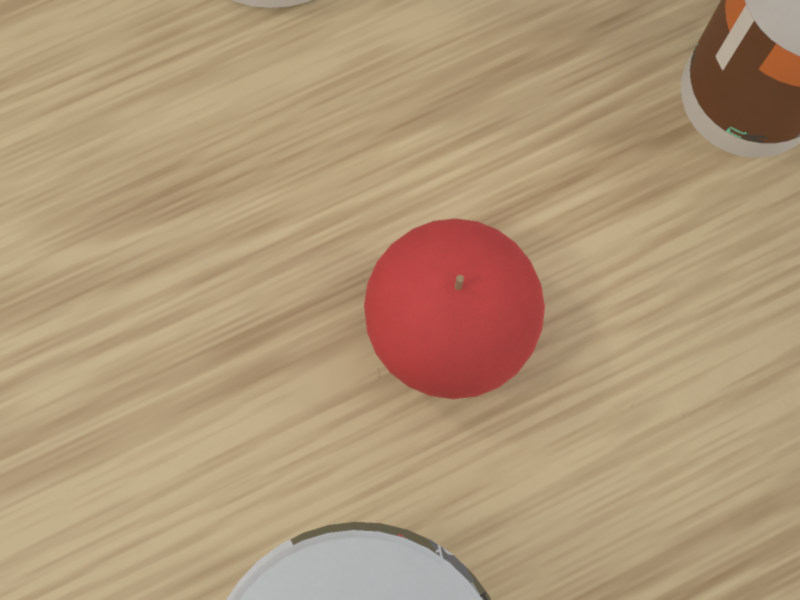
From the camera, how far is the spot at pixel (735, 107) in millimetres? A rough figure will do. -> Approx. 428 millimeters.
From where this photo was taken, how far away is the spot at pixel (363, 43) in millimetres? A rough figure will do. -> Approx. 473 millimeters.
How far do you reckon the spot at pixel (303, 128) is from the spot at pixel (363, 43) in millimetres? A rough figure will do. -> Approx. 46 millimeters.
In three-dimensional space, how far apart are the spot at pixel (735, 107) and the spot at pixel (262, 6) in millimetres? A rough figure will do. -> Approx. 198 millimeters.
How far from the camera would you say the spot at pixel (303, 128) is in millimetres? A rough figure will do. -> Approx. 463 millimeters.
Which of the spot at pixel (160, 546) and the spot at pixel (385, 582) is at the greater distance from the camera? -> The spot at pixel (160, 546).
Give me the range from the camera to the spot at pixel (262, 6). (in millimetres) A rough figure will do. -> Approx. 472 millimeters.
